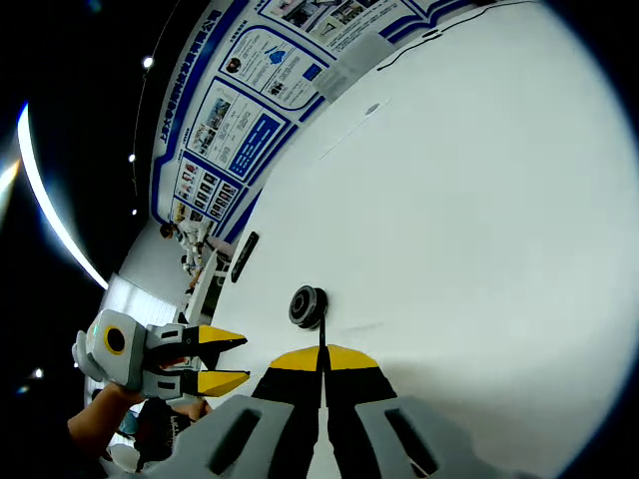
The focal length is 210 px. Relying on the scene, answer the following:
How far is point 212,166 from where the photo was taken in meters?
2.479

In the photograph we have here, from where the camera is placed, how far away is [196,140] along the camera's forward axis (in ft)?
6.990

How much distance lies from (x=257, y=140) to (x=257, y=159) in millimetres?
279

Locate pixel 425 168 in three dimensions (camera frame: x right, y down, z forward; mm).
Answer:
(100, -77, 180)

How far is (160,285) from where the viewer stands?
10.329 feet

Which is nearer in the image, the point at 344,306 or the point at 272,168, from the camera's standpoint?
the point at 344,306

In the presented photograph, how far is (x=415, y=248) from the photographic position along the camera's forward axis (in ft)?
0.494

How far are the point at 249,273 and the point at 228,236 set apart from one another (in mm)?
3621

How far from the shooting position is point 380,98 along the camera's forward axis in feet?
1.242

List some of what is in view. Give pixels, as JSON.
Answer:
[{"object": "ring", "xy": [323, 334]}]

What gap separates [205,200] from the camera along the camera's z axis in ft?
9.822

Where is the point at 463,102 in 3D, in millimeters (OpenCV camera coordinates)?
(167, -173, 165)

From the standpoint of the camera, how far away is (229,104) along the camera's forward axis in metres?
1.775

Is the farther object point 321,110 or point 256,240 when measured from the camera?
point 321,110

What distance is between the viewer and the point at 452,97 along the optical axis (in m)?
0.184

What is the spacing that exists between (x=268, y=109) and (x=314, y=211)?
2.157 metres

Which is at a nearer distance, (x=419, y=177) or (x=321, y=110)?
(x=419, y=177)

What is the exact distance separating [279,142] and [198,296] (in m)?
1.900
